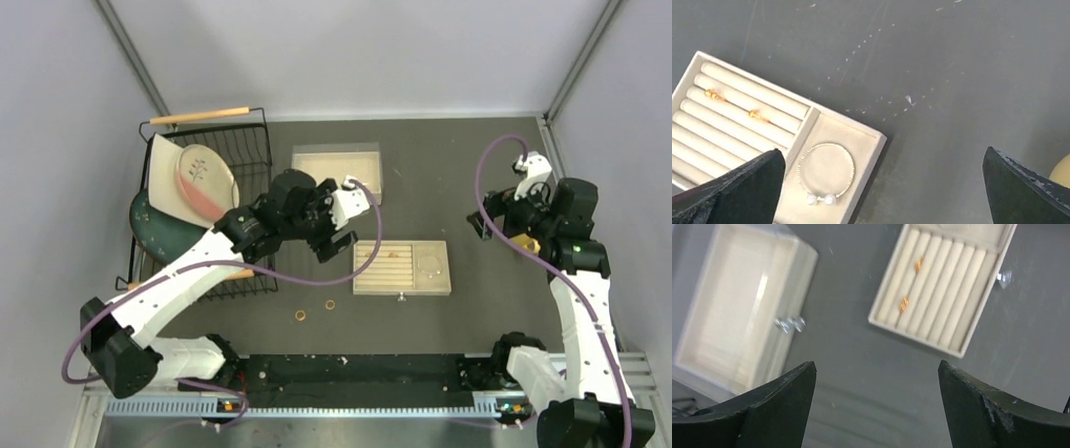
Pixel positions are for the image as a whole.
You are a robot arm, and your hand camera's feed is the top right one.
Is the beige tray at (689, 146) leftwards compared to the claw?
yes

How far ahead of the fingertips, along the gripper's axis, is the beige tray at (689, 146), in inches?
about 5.1 in

